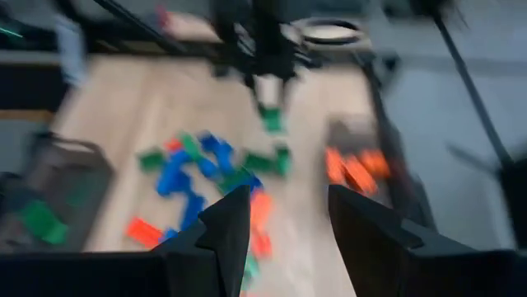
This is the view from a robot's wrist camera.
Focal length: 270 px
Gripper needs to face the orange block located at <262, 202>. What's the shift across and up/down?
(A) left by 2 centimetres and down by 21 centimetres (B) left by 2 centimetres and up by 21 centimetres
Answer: (A)
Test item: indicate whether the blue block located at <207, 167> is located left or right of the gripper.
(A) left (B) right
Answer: (A)
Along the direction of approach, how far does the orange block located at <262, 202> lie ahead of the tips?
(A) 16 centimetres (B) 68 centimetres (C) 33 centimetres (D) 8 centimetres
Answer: (C)
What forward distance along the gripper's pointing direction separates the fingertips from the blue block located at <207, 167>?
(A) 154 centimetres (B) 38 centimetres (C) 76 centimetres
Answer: (B)
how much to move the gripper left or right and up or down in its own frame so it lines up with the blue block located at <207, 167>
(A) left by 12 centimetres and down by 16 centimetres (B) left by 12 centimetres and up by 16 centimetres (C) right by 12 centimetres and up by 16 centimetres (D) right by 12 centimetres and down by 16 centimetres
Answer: (A)
